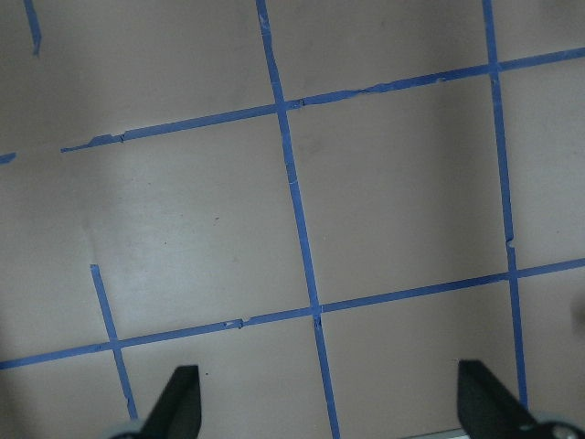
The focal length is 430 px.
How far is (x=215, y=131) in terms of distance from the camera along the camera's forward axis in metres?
0.48

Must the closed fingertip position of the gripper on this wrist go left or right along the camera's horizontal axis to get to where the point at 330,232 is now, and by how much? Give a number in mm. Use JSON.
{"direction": "right", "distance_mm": 30}

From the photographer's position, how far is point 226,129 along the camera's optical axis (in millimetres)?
476

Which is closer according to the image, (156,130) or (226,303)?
(156,130)

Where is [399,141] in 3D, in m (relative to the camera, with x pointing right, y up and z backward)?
(0.119, 0.089, -0.481)

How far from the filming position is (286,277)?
0.51 m

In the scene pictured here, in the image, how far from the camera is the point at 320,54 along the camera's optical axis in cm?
46.4

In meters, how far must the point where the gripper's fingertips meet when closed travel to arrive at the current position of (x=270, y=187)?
0.34

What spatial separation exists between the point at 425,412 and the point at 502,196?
28.8 centimetres

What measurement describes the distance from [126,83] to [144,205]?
0.444 feet

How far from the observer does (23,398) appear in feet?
1.74

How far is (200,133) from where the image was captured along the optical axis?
47.6 centimetres

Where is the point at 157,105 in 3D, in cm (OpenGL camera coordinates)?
(-15.1, 12.6, -47.0)

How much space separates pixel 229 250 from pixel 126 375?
0.21 meters

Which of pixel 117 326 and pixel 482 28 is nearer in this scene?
pixel 482 28

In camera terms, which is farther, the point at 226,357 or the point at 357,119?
the point at 226,357

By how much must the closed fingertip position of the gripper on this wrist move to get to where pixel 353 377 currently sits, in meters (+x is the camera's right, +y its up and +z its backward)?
(0.062, -0.139, -0.371)

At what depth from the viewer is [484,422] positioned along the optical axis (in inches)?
4.86

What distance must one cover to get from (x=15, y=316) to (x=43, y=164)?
0.623 feet

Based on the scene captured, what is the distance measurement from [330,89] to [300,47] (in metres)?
0.06

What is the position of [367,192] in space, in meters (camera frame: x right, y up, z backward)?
(0.085, 0.031, -0.491)

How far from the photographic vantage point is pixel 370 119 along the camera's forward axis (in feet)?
1.56

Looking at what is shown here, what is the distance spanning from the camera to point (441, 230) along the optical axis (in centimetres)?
50.0

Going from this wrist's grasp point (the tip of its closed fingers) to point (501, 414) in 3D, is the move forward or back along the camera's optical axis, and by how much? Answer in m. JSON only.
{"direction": "back", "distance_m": 0.047}

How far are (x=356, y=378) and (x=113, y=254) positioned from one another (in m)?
0.33
